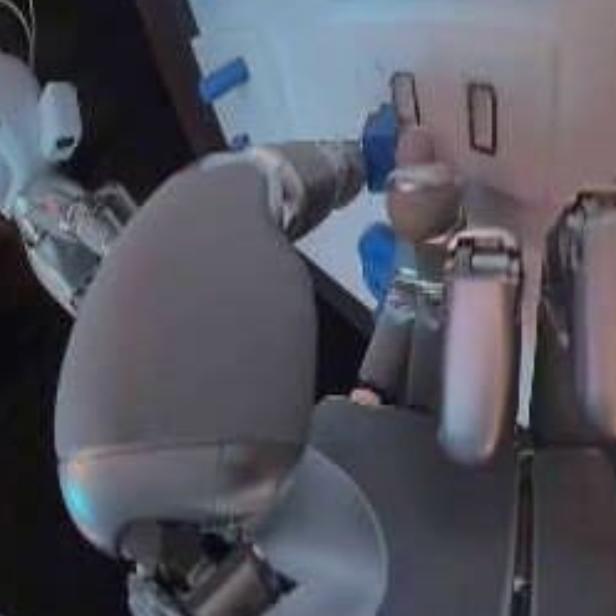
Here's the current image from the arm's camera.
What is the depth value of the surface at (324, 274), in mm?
~379 mm.
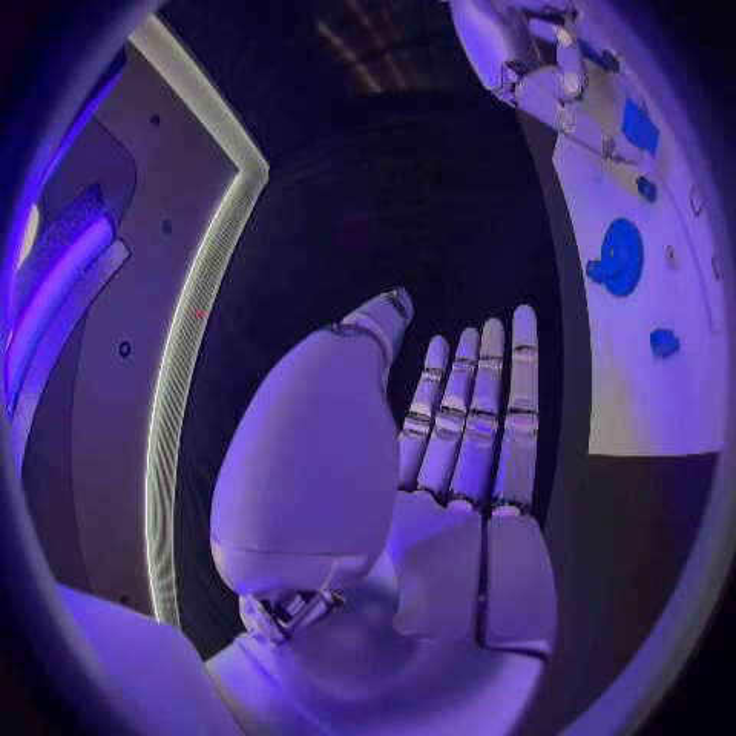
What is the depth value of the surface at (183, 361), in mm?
~670 mm.
